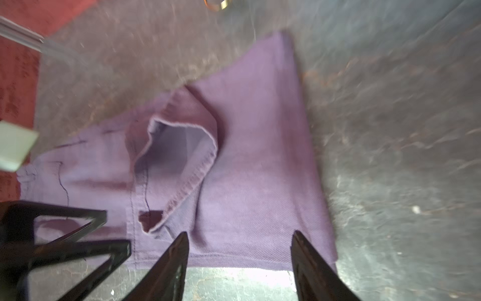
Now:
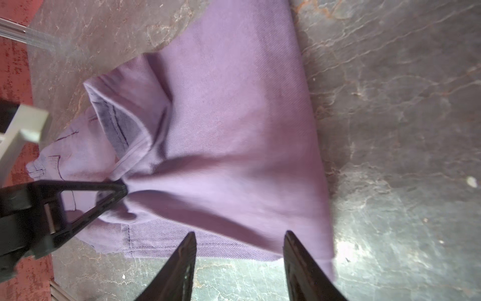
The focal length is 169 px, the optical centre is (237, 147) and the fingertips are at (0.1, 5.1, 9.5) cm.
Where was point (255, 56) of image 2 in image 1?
[273, 106]
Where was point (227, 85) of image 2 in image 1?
[247, 122]
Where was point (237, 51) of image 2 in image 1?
[258, 99]
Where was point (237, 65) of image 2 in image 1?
[257, 109]
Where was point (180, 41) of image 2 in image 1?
[208, 81]
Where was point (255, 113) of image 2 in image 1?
[273, 147]
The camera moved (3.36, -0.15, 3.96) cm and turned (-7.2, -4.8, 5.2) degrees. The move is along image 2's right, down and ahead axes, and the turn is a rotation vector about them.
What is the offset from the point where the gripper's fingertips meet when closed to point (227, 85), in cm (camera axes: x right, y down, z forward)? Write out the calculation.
Same point in image 1: (247, 122)
Lens distortion: small
With the camera's turn undone = (247, 122) rotated by (7.2, 4.8, -5.2) degrees = (258, 98)
Parallax in x = 258 - 227 = 31 px
Pixels from centre = 258 - 237 = 21 px
Depth = (focal length * move right - pixels from centre * move ahead) / parallax = (169 * 3.36 - 21 * 3.96) / 31 = (567.84 - 83.16) / 31 = 484.68 / 31 = 15.6 cm
Right of the camera ~ -0.9 cm
Down from the camera ~ -5.3 cm
Offset = (right, down, depth) - fingertips = (-0.9, -5.3, 15.6) - (0.1, 5.1, 9.5) = (-1.0, -10.4, 6.1) cm
Between the fingers? no
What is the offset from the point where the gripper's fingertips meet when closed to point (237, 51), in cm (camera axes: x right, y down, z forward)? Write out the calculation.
Same point in image 1: (258, 99)
Lens distortion: small
With the camera's turn undone = (258, 99) rotated by (7.2, 4.8, -5.2) degrees = (268, 72)
Parallax in x = 268 - 237 = 31 px
Pixels from centre = 268 - 237 = 31 px
Depth = (focal length * move right - pixels from centre * move ahead) / parallax = (169 * 3.36 - 31 * 3.96) / 31 = (567.84 - 122.76) / 31 = 445.08 / 31 = 14.4 cm
Right of the camera ~ 0.0 cm
Down from the camera ~ -7.7 cm
Offset = (right, down, depth) - fingertips = (0.0, -7.7, 14.4) - (0.1, 5.1, 9.5) = (-0.1, -12.8, 4.9) cm
Between the fingers? no
